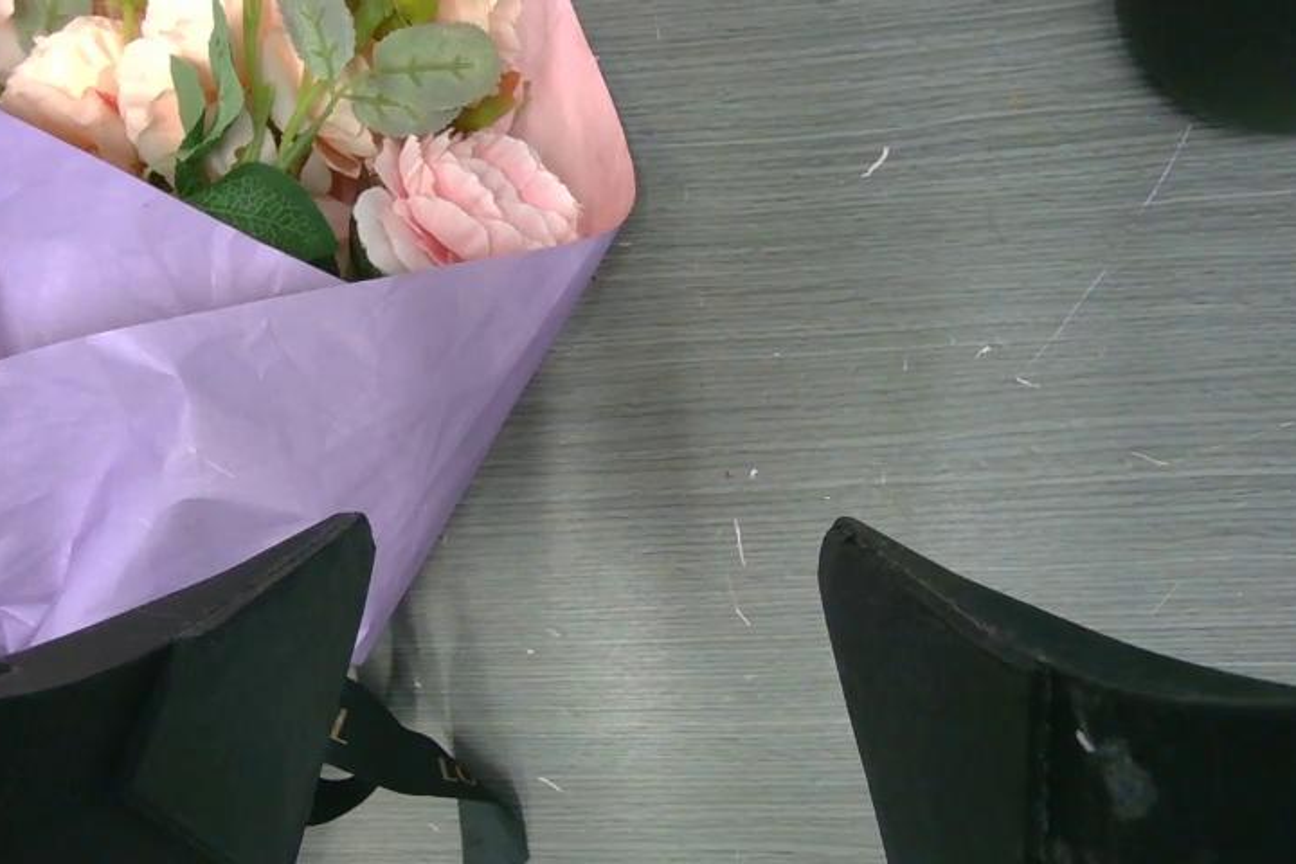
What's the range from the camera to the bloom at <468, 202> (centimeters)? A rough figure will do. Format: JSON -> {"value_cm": 21}
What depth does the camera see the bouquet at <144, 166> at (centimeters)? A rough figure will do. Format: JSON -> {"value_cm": 21}
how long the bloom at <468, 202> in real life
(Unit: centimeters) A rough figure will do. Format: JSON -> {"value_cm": 6}
